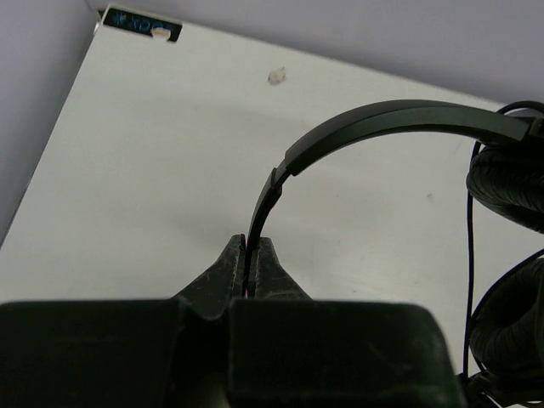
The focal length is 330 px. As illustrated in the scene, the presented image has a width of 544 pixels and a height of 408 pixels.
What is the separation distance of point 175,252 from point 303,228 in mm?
160

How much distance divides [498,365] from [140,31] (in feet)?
1.773

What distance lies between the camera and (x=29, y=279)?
1.275ft

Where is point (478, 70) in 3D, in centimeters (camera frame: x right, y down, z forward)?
(28.9, -18.6, 44.7)

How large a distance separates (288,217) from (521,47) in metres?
0.348

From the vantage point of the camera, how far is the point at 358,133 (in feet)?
0.357

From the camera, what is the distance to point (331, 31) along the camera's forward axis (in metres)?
0.454

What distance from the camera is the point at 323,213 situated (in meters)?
0.424

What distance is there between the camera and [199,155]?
1.425ft

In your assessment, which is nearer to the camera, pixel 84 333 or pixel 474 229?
pixel 84 333

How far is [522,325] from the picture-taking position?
5.61 inches

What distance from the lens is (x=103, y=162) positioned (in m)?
0.426

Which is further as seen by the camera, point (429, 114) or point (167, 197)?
point (167, 197)

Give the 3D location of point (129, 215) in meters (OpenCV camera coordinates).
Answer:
(-0.168, 0.010, 0.412)

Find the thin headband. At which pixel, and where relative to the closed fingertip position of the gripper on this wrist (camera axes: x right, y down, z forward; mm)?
(374, 123), offset (40, -44, -42)

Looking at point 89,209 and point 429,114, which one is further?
point 89,209

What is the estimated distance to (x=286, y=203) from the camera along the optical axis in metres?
0.425

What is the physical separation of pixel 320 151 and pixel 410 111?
0.100ft
